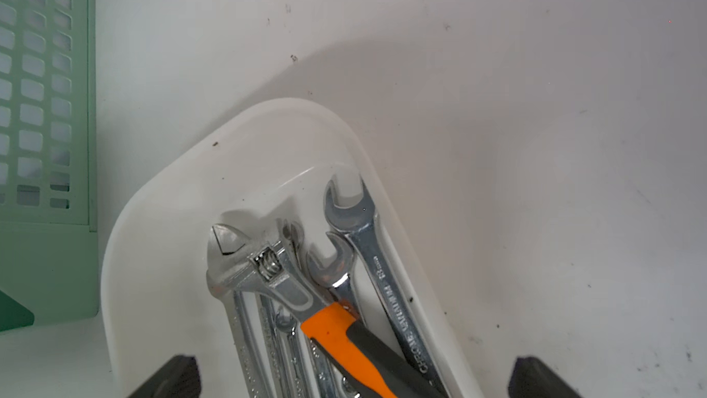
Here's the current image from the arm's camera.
the wrench at 390,385 horizontal side vs hand: right
the green file organizer at 10,96 horizontal side vs hand: left
the storage box at 149,214 horizontal side vs hand: left
